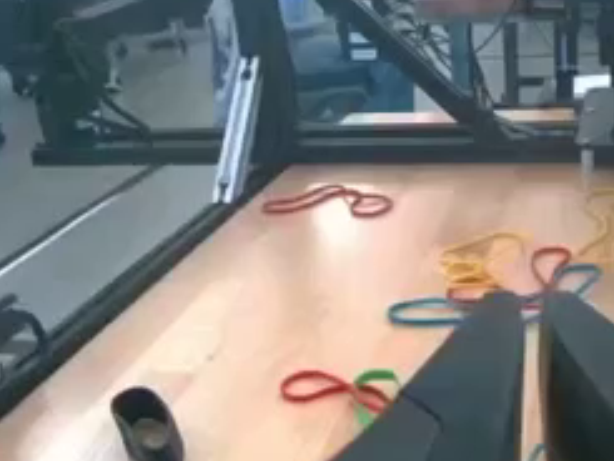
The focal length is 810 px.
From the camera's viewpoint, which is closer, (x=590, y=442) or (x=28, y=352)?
(x=590, y=442)

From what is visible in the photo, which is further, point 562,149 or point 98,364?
point 562,149

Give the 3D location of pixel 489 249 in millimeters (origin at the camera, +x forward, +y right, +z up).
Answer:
(574, 133, -14)

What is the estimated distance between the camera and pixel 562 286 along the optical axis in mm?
505

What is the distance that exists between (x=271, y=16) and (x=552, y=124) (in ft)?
0.952

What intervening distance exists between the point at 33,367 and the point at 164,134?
0.445 metres

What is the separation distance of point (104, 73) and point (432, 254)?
18.90 inches

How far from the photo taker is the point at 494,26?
2.031 m

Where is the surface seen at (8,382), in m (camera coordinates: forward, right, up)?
(0.486, -0.161, -0.083)

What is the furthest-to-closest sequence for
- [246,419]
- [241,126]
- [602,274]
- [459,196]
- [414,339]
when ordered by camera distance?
1. [241,126]
2. [459,196]
3. [602,274]
4. [414,339]
5. [246,419]

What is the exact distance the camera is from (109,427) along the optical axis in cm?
44.1

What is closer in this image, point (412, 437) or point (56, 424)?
point (412, 437)

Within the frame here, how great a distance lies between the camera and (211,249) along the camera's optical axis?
0.651 metres

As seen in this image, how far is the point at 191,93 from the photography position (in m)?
4.397

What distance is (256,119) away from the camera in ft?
2.646

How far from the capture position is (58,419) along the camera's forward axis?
457mm

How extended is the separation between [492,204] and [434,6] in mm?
1456

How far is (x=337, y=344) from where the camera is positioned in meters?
0.484

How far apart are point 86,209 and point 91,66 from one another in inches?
101.66

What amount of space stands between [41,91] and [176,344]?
46.7 centimetres

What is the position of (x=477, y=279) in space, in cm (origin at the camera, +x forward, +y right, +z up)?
(53.1, 11.5, -3.2)

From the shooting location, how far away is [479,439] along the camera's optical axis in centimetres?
6.5

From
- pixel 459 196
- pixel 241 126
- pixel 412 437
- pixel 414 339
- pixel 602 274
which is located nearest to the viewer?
pixel 412 437
